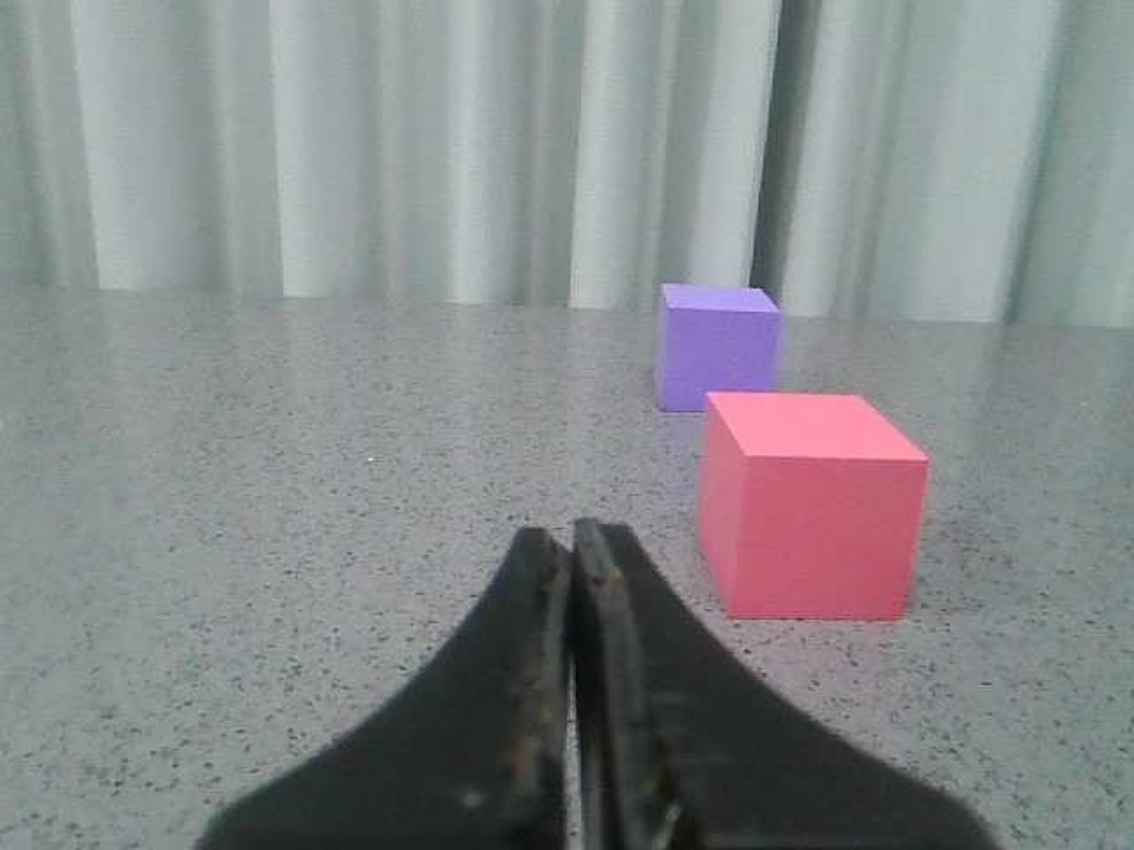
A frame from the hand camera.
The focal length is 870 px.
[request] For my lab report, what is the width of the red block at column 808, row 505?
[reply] 80 mm
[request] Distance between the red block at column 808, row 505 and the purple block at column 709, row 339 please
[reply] 199 mm
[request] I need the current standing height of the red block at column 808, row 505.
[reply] 61 mm
